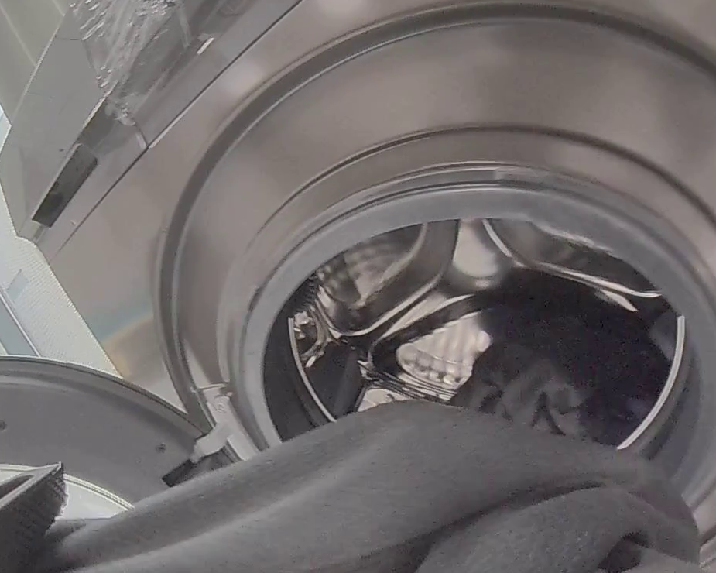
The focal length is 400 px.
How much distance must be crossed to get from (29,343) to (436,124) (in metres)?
2.76

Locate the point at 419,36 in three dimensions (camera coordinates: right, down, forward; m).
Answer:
(0.031, -0.105, 0.158)

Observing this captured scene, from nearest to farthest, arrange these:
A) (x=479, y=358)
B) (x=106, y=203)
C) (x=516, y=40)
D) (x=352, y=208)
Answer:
(x=516, y=40), (x=352, y=208), (x=106, y=203), (x=479, y=358)

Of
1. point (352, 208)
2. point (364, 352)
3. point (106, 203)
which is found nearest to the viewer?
point (352, 208)

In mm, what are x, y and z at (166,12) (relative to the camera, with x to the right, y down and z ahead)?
(-90, -143, 164)

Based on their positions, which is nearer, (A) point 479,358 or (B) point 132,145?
(B) point 132,145

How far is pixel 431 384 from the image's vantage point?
601mm

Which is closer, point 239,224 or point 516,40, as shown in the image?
point 516,40

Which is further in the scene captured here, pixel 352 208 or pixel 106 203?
pixel 106 203

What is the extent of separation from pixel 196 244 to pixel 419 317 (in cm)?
38.0

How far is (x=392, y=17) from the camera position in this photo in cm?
15.5

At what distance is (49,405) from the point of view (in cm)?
23.6

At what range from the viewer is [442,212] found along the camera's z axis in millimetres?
191

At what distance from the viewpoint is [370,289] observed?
0.58 metres

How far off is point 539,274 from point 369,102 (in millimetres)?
365

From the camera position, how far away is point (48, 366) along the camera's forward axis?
251mm

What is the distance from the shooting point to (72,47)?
196 millimetres

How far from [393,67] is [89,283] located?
0.985 feet

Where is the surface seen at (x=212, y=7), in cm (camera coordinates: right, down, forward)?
(-6.3, -13.8, 16.2)

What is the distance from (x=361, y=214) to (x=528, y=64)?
0.335 feet

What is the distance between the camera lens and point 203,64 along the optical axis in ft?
0.59

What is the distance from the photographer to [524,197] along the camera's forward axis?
17.7cm

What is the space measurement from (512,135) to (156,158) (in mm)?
195
